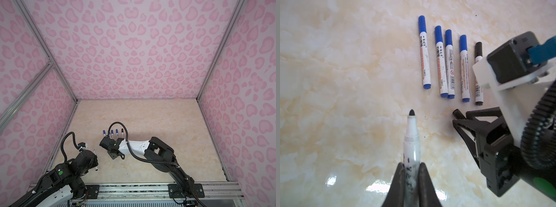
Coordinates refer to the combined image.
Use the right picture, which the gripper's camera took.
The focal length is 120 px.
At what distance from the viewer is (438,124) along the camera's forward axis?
21.4 centimetres

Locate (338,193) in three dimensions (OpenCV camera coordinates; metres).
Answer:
(-0.106, 0.111, 0.147)

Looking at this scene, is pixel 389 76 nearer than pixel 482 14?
Yes

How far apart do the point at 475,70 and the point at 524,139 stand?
0.07 metres

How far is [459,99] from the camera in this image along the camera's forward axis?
0.24 m

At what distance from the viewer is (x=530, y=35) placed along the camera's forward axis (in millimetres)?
103

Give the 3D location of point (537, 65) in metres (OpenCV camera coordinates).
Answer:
(0.096, -0.029, 0.100)

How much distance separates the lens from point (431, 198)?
61 millimetres

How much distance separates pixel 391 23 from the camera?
21.5 centimetres

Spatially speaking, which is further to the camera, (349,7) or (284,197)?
(349,7)

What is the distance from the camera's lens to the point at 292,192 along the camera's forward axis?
5.14 inches

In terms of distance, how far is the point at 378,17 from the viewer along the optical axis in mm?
208

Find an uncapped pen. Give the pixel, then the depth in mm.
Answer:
(411, 143), 83 mm

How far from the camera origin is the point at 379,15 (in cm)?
21.0

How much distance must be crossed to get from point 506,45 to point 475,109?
0.541ft

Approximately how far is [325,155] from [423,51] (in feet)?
0.70

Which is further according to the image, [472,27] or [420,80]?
[472,27]

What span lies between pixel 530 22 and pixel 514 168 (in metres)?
0.47
